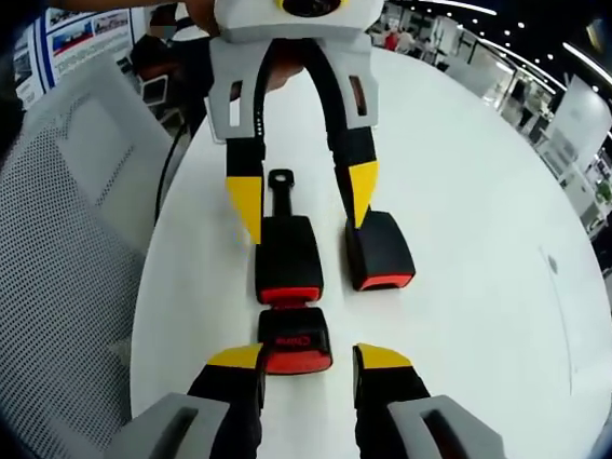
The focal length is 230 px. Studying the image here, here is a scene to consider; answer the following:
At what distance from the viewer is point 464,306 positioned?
19.5 cm

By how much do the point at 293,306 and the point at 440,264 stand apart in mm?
171

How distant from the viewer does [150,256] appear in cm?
19.7

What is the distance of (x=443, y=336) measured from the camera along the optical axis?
17.6 cm

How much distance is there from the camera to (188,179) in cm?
25.9

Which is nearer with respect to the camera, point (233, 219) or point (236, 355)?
point (236, 355)

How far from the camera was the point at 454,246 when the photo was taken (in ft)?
0.781

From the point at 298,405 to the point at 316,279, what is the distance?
4.09 inches

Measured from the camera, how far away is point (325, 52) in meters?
0.110

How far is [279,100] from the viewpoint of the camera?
402mm

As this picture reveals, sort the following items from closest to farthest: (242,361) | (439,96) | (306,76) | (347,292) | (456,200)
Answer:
(242,361) → (347,292) → (456,200) → (306,76) → (439,96)

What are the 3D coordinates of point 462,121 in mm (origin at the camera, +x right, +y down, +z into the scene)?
(461, -319, 502)

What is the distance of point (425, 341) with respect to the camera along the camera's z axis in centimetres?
17.4

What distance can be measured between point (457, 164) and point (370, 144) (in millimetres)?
317

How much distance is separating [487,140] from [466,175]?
0.307 meters

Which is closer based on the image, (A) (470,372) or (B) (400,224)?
(A) (470,372)

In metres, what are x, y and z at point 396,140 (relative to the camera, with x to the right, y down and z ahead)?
(0.157, -0.154, 0.355)

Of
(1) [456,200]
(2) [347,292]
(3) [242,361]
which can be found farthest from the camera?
(1) [456,200]

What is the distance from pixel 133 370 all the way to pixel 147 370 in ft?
0.056

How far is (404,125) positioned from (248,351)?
18.11 inches

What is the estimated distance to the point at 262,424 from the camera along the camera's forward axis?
126mm

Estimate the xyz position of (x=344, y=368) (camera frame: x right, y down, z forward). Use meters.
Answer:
(0.032, 0.112, 0.159)

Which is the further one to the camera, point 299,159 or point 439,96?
point 439,96
